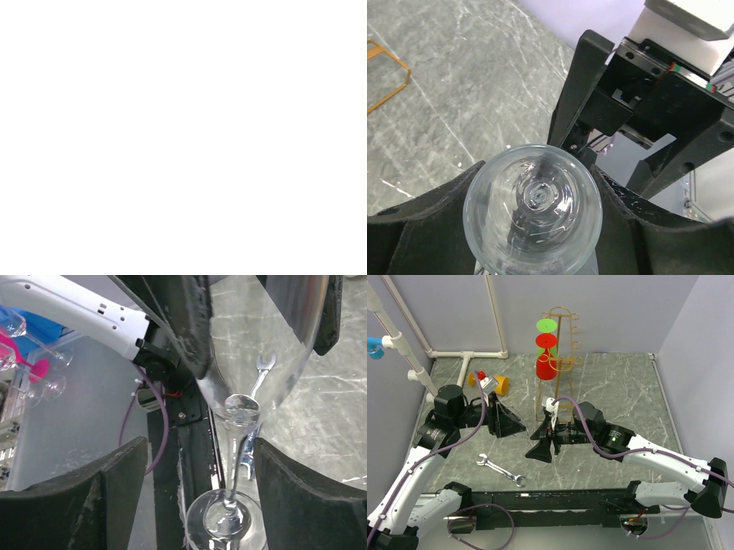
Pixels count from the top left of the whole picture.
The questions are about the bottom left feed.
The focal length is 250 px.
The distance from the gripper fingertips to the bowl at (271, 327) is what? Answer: Close to 8.5 centimeters.
